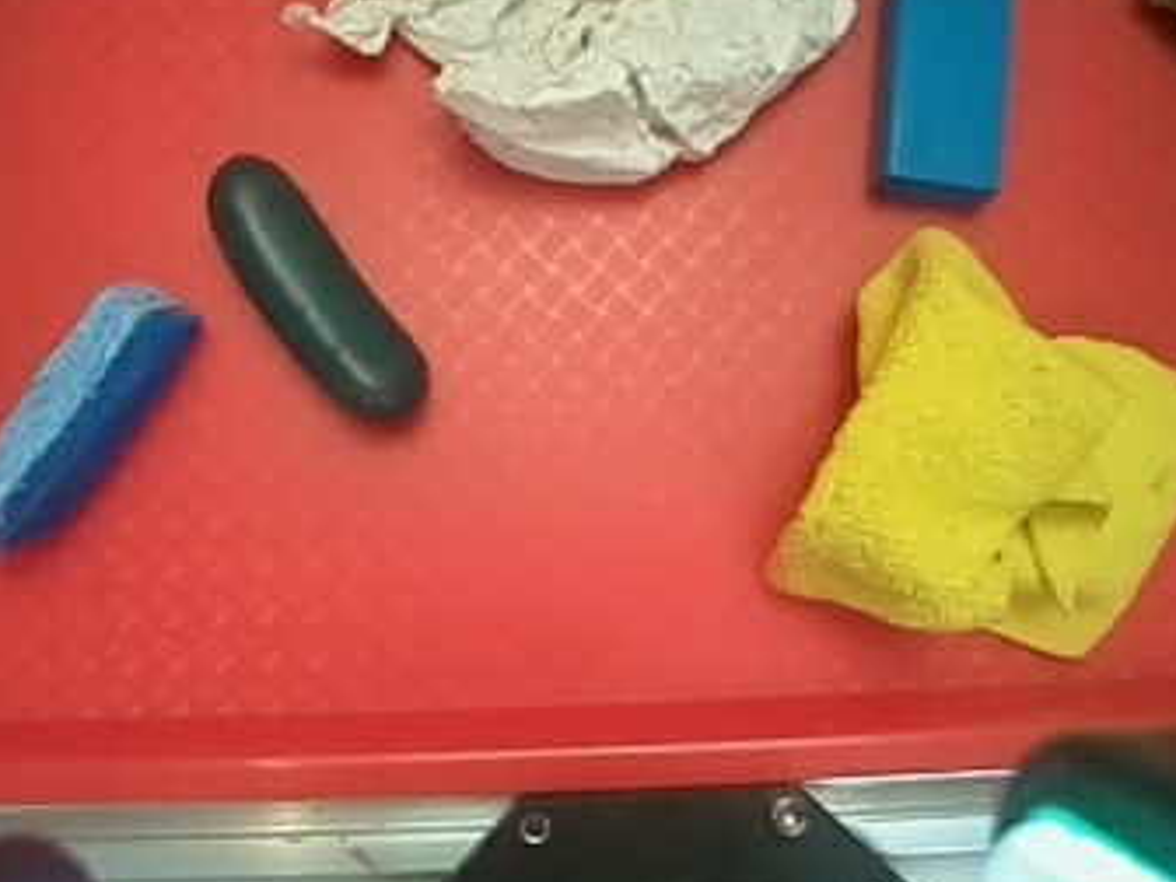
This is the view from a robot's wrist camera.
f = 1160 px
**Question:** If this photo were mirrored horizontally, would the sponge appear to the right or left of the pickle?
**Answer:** right

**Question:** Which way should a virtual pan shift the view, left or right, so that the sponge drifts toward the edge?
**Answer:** right

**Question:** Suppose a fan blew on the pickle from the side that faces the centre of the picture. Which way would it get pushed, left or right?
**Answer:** left

